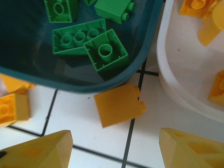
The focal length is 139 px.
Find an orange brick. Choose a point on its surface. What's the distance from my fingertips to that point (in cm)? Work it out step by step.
Where the fingertips would meet: at (114, 136), depth ≈ 9.3 cm
Orange brick: at (118, 104), depth ≈ 12.7 cm
Ahead = object depth − fingertip depth = 12.7 − 9.3 = 3.4 cm
Right of the fingertips ≈ 0.4 cm
Down from the fingertips ≈ -1.7 cm
Total distance = √(ahead² + right² + down²) = √(3.4² + 0.4² + (-1.7)²) = 3.8 cm
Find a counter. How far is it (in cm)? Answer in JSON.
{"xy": [80, 119], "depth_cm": 16.1}
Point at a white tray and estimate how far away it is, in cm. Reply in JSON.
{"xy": [168, 73], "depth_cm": 8.9}
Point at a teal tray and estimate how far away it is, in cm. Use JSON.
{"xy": [88, 88], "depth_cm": 9.8}
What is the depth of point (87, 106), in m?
0.163
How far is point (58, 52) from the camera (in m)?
0.155
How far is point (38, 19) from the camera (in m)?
0.184
